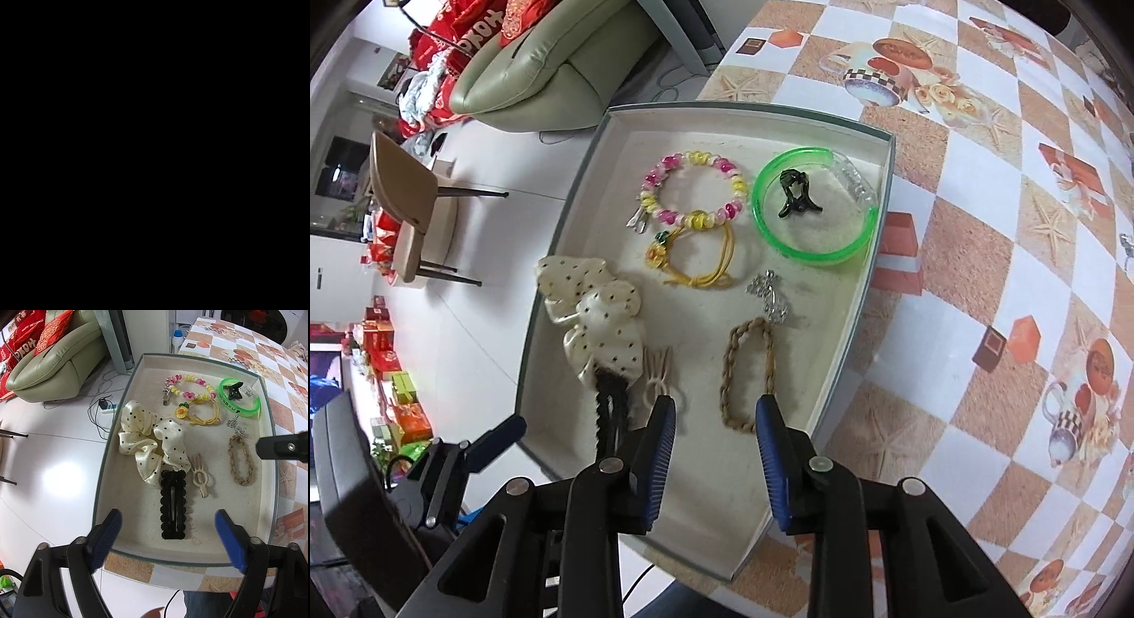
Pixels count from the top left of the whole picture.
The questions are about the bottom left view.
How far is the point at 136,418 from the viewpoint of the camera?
0.146m

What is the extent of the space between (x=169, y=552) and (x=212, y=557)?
2.15 inches

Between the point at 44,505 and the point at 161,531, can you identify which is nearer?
the point at 161,531

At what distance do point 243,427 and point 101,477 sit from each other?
204 millimetres

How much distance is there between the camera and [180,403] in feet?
0.654

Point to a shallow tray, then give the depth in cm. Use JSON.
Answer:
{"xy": [128, 388], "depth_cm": 18.5}

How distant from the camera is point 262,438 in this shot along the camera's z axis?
0.097 m

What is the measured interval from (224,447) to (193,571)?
6.60 inches

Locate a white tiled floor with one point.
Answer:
(36,452)

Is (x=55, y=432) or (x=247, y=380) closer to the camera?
(x=247, y=380)

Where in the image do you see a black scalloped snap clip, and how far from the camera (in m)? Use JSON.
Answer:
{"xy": [173, 504], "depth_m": 0.159}

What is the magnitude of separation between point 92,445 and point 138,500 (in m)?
0.775

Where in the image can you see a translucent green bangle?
(238,402)

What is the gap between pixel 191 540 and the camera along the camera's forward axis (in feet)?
0.504

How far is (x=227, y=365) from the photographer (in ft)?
0.600

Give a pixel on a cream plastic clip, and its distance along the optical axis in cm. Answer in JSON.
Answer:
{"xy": [201, 476], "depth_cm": 16.9}

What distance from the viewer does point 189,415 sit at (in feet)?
0.612

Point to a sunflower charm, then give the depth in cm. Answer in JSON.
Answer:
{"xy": [182, 412], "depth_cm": 18.5}

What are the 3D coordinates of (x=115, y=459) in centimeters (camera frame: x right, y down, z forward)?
(-4.8, -0.6, 17.7)

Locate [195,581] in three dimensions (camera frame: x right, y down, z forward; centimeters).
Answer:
(5.0, 15.2, 13.8)

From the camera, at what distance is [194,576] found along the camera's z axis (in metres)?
0.140

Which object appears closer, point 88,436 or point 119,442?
point 119,442

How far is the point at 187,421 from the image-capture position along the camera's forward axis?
189 millimetres
